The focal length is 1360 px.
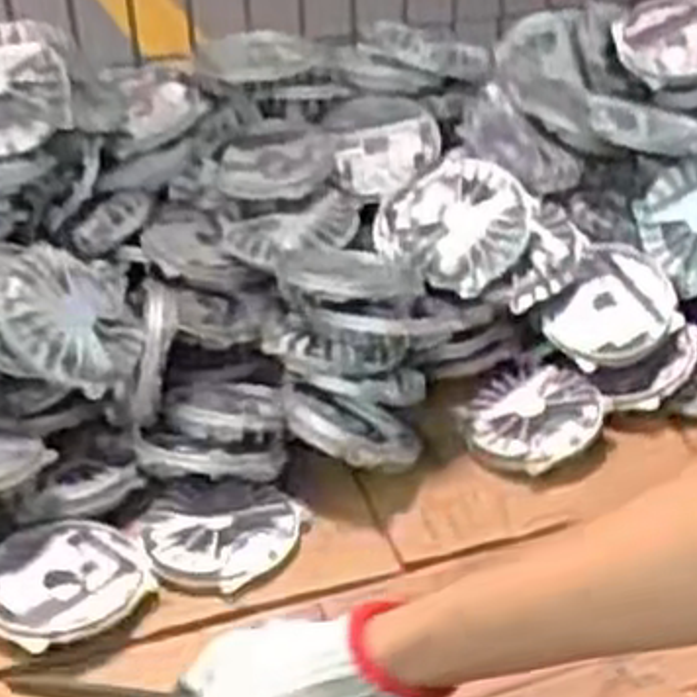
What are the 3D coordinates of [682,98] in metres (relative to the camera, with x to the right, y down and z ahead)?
(0.308, -0.231, 1.238)

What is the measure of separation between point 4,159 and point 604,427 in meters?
0.518

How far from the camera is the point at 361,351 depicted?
100.9 cm

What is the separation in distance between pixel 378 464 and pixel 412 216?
0.741 ft

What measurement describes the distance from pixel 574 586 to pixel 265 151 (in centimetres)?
71.0

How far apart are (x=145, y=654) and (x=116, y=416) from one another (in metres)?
0.213

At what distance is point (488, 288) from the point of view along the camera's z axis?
3.463 ft

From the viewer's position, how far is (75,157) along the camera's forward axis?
1161mm

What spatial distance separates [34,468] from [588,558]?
0.518 meters

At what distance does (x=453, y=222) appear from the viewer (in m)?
1.057

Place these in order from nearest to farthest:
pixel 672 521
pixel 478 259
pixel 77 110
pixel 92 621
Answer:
pixel 672 521 → pixel 92 621 → pixel 478 259 → pixel 77 110

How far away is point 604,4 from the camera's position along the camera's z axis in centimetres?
128.2

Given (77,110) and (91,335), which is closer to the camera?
(91,335)

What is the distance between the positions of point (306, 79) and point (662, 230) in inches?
13.45

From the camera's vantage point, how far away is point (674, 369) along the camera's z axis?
1041mm

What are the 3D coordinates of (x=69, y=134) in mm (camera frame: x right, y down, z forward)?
(-223, -173, 1157)

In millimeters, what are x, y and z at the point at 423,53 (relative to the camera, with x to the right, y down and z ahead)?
(68, -258, 1206)

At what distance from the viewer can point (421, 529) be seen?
969mm

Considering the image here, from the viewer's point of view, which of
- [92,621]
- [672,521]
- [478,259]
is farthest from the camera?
[478,259]

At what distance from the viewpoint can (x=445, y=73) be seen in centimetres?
121.4

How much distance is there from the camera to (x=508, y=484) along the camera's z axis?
997 millimetres

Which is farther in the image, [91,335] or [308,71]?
[308,71]
